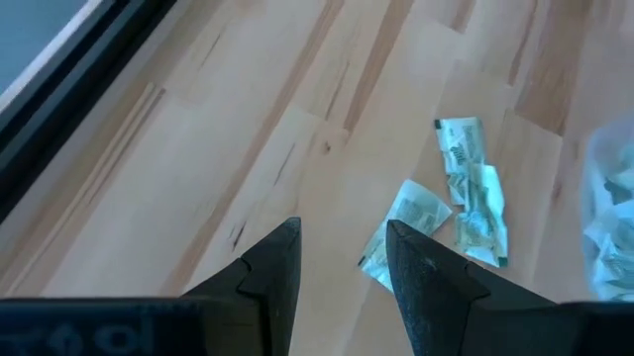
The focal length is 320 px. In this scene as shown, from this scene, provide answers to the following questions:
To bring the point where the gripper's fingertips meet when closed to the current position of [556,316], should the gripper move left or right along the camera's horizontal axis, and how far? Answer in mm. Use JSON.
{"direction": "right", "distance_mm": 20}

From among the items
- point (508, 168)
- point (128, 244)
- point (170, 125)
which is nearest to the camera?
point (128, 244)

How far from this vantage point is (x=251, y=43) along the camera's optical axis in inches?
8.19

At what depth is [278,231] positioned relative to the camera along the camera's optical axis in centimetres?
9.5

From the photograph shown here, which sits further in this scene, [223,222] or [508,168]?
[508,168]

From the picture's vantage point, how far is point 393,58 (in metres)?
0.220

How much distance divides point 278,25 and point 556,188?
21.3 cm

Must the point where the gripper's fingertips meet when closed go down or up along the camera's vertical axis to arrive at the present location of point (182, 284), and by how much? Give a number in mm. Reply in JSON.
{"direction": "down", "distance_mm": 34}

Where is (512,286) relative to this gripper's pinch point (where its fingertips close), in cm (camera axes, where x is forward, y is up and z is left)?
(-4.5, -0.2, -2.9)

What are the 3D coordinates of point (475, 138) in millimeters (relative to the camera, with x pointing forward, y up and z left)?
(206, 27, -101)

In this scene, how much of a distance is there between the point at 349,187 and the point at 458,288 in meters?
0.128

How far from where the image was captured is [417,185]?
19.2 centimetres

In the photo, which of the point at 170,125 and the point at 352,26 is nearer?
the point at 170,125

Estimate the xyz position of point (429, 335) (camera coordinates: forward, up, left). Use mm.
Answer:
(76, -37, -26)

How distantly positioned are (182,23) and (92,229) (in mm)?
137

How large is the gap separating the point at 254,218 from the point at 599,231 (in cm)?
21.6

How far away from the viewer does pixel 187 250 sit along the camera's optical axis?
0.168m

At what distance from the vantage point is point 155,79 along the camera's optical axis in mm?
192

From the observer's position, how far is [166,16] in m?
0.205

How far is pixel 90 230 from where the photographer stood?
6.45 inches

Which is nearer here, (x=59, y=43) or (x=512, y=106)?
(x=59, y=43)

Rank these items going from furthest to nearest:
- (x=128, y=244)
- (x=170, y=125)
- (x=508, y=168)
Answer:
(x=508, y=168)
(x=170, y=125)
(x=128, y=244)

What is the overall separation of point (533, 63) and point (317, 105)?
0.169 m

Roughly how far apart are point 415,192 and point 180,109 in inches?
5.79

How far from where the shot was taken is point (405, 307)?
90 millimetres

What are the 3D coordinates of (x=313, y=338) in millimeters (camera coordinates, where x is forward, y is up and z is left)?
(164, -81, 3)

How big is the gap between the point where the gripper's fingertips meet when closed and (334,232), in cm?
7.2
